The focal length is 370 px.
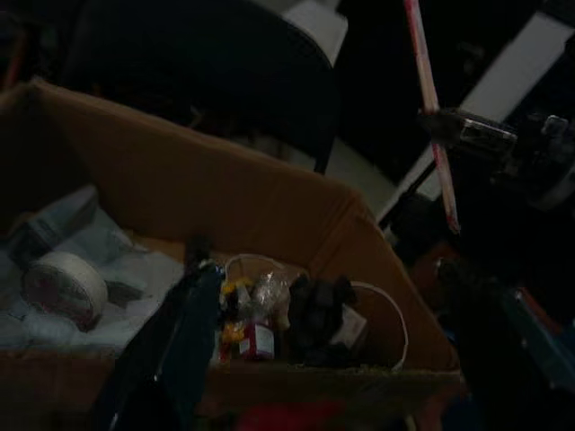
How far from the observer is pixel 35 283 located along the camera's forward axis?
29.6cm

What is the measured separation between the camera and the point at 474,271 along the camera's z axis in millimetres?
90

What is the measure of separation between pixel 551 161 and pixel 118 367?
12.63 inches

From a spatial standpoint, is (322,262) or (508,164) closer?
(508,164)

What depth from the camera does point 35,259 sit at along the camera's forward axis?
32.6 centimetres

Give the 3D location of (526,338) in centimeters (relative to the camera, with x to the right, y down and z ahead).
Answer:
(4.4, 2.4, 6.8)

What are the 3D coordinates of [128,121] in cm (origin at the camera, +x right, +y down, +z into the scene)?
(-19.1, -10.5, 41.2)

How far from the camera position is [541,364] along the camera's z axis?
0.064 meters

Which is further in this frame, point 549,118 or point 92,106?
point 92,106

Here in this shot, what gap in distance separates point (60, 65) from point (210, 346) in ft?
1.728

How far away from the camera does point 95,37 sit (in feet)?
1.549

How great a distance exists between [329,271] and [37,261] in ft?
1.176

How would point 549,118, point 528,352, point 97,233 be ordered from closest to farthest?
point 528,352 < point 549,118 < point 97,233

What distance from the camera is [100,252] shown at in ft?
1.190

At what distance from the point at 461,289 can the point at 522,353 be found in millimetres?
24

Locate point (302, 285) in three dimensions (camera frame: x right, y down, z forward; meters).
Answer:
(0.009, 0.083, 0.411)

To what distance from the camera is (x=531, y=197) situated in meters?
0.297

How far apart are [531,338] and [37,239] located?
0.385m

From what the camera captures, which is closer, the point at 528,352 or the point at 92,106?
the point at 528,352

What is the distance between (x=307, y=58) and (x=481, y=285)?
0.610m

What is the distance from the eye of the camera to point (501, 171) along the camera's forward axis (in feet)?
0.975

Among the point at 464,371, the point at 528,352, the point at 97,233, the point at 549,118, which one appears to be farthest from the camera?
the point at 97,233

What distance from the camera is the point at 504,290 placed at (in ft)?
0.261
